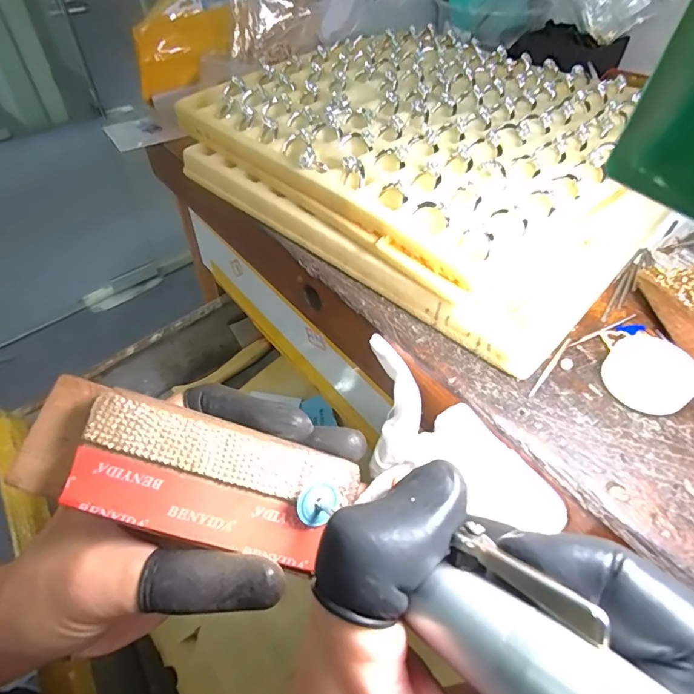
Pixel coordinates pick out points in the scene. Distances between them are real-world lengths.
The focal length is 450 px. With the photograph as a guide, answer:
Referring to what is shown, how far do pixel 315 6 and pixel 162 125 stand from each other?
0.169m

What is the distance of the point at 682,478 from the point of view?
0.523 feet

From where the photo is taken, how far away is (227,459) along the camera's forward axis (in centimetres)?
17.3

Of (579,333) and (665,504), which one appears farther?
(579,333)

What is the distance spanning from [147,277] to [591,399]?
1592 millimetres

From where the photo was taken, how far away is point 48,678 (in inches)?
10.61

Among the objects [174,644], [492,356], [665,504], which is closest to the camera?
[665,504]

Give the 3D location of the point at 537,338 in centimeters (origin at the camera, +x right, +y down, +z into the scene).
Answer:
(8.5, -0.4, 19.8)

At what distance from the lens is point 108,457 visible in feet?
0.541

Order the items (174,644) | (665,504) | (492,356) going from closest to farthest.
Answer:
(665,504)
(492,356)
(174,644)

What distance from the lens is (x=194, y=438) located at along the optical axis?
173 mm

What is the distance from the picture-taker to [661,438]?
171 mm

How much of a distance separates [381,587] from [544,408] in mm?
113

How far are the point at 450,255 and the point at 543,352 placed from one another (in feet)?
0.195

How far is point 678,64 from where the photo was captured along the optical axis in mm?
409

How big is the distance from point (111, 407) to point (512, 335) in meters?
0.166

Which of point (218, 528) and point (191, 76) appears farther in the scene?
point (191, 76)

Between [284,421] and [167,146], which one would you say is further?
[167,146]

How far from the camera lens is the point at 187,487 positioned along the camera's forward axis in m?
0.167

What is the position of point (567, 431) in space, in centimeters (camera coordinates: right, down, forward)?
(8.5, 3.3, 17.2)

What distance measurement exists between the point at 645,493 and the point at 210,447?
0.521ft

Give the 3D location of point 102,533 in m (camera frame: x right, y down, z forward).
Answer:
(-0.094, 0.072, 0.171)

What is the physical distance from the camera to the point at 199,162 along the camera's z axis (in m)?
0.293
